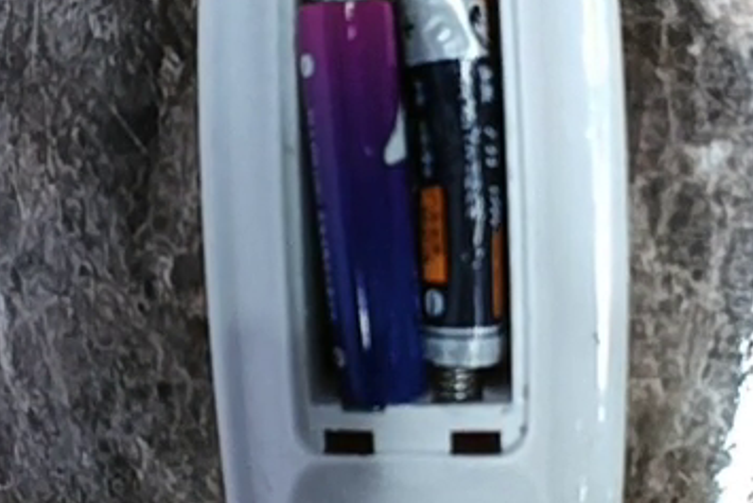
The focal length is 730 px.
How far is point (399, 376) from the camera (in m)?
0.075
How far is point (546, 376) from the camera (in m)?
0.074
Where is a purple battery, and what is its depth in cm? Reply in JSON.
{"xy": [348, 39], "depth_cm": 7.3}
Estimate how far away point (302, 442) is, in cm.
7.6
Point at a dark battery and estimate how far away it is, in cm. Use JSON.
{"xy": [457, 115], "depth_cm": 7.5}
